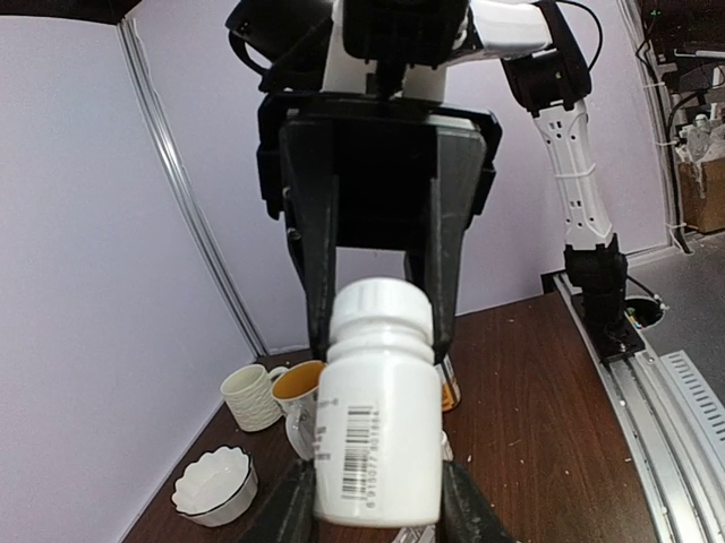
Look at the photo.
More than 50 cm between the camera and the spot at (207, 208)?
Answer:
Yes
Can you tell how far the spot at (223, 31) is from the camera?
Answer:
I'd say 66.5 cm.
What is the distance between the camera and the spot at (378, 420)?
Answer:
It's about 8.0 cm away.
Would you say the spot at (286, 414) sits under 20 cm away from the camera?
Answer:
No
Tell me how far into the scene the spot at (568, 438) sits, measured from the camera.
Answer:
Maybe 37.5 cm.
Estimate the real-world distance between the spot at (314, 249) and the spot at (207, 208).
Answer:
About 84.6 cm.
